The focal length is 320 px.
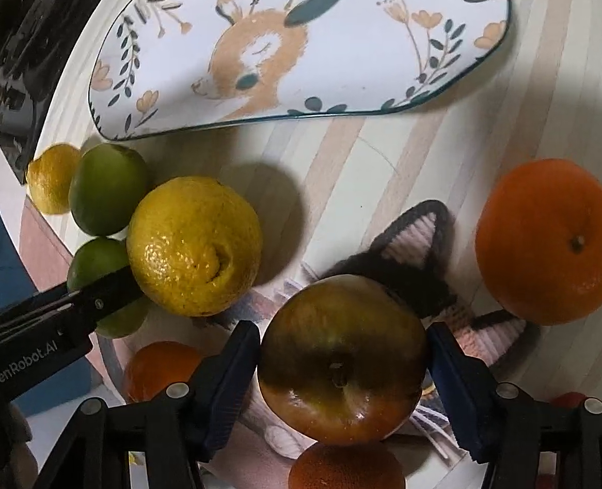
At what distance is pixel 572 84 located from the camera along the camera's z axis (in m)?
0.10

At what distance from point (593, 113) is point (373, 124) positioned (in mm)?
119

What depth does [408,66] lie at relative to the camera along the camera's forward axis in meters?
0.12

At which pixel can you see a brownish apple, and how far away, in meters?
(343, 359), 0.095 meters

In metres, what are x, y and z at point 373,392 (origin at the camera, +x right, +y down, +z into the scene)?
(0.022, 0.047, 0.092)

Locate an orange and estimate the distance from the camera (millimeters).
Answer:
(550, 240), 77 millimeters

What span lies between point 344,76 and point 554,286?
126 mm

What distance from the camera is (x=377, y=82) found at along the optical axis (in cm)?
12.7

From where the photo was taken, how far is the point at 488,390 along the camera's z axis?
6.7 cm

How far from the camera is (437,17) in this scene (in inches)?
4.65

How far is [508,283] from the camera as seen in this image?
0.296 ft

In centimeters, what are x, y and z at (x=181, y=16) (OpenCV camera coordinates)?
(-9.3, -16.4, 17.8)

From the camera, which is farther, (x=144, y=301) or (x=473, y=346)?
(x=144, y=301)

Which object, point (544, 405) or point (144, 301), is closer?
point (544, 405)

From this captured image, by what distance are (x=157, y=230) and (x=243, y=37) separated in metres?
0.12

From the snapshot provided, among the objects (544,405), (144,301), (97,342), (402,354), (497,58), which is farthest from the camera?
(97,342)

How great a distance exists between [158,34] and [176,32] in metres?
0.02

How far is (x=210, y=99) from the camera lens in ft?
0.53

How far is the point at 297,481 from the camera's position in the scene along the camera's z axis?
11.9 centimetres
